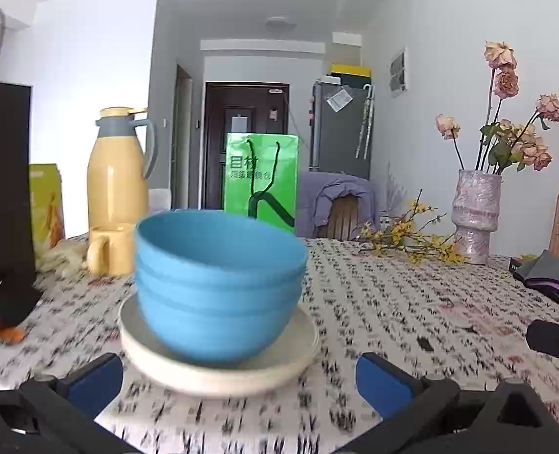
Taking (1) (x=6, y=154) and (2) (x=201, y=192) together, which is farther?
(2) (x=201, y=192)

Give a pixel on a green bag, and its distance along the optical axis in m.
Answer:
[262, 175], 0.869 m

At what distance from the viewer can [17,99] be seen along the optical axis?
0.433m

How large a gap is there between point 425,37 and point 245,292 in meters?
2.371

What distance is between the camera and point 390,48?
270.2 centimetres

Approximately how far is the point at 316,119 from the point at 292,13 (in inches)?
55.07

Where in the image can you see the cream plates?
(281,356)

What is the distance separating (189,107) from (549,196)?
4214 mm

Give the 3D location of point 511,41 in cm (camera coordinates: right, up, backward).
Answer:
(93.1, 75.2, -109.6)

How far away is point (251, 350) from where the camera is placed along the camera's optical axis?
284mm

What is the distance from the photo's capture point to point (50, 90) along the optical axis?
277.0cm

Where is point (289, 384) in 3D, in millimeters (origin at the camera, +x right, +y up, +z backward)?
(12, -143, -314)

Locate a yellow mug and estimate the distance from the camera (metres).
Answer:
[110,249], 0.572 metres

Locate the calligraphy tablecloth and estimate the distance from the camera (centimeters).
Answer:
(389, 298), 57.1 centimeters

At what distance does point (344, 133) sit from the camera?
11.154 ft

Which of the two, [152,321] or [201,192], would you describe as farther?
[201,192]

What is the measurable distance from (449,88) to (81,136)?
288.7 cm

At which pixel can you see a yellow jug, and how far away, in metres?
[117,185], 0.694 metres

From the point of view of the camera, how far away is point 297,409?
0.904 feet

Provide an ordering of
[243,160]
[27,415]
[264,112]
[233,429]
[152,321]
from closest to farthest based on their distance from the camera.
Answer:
[27,415]
[233,429]
[152,321]
[243,160]
[264,112]

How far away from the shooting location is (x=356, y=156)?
3.431 m

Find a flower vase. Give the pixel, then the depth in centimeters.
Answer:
(475, 214), 85.0 centimeters

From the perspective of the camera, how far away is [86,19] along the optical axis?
268.1 centimetres
